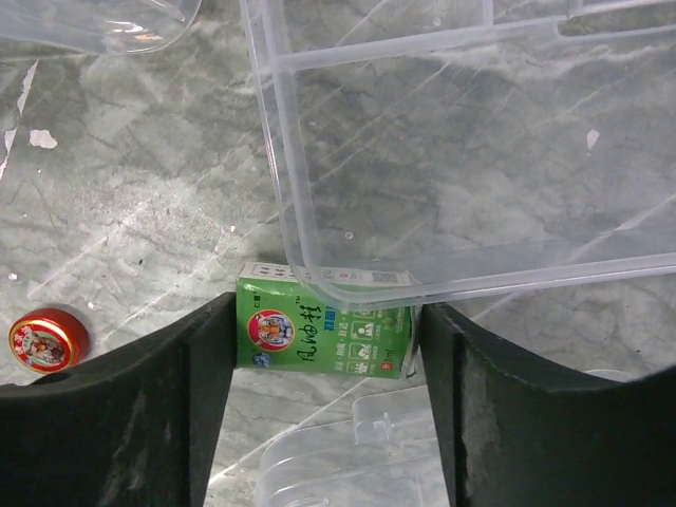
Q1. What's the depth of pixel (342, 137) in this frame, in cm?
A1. 13.3

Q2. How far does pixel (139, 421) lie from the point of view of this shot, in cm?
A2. 7.4

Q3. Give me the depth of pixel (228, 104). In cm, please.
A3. 13.0

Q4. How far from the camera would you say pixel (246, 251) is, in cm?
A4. 14.6

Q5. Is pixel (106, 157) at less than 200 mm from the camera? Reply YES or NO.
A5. YES.

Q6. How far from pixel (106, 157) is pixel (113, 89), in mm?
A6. 22

